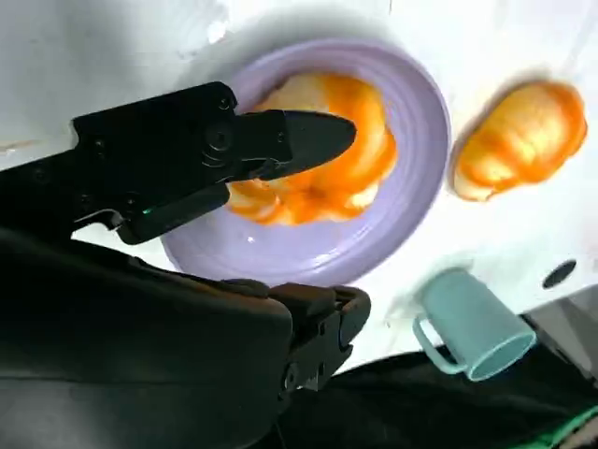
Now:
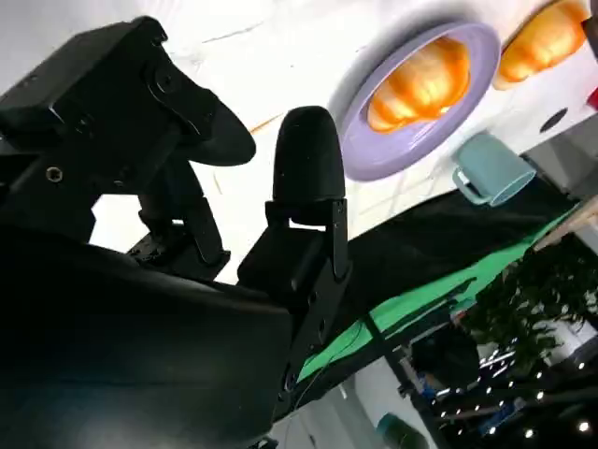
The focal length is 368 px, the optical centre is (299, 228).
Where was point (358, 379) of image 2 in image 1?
out of view
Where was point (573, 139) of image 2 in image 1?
[592, 314]
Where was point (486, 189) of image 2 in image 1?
[460, 352]
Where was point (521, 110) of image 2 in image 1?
[512, 249]
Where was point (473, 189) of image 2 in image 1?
[444, 351]
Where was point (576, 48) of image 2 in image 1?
[571, 147]
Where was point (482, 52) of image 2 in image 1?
[425, 125]
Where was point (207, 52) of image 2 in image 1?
out of view
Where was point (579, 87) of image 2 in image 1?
[588, 234]
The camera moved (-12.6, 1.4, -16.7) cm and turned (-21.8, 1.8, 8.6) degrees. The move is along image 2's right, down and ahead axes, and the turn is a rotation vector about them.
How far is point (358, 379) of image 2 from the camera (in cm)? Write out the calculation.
In image 1: out of view, so can't triangulate
Depth ≈ 159.5 cm
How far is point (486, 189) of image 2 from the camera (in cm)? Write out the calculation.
In image 1: (460, 352)
Lens distortion: small
Corrected for the turn = (460, 352) rotated by (21.8, -1.8, -8.6) degrees = (446, 184)
Shift in x = 446 - 486 = -40 px
Pixels from centre = 446 - 299 = 147 px
Depth = (focal length · move right - pixels from centre · move ahead) / shift = (368 · (-12.6) - 147 · (-16.7)) / (-40) = (-4636.8 - (-2454.9)) / (-40) = -2181.9 / (-40) = 54.5 cm
